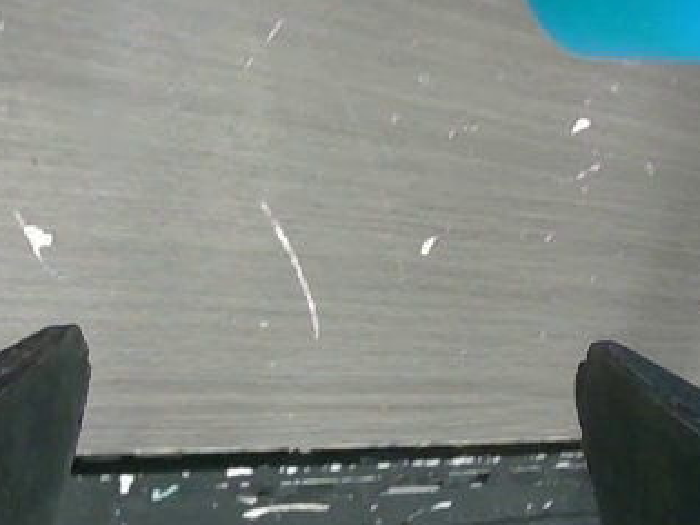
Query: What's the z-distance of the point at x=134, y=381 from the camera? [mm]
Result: 389
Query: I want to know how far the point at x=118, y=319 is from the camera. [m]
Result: 0.374
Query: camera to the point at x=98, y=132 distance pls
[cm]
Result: 34.1
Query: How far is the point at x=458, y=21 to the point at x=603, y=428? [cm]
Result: 30.0
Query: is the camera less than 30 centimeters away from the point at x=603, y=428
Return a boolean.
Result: true
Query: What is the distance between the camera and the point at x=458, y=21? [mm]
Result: 402
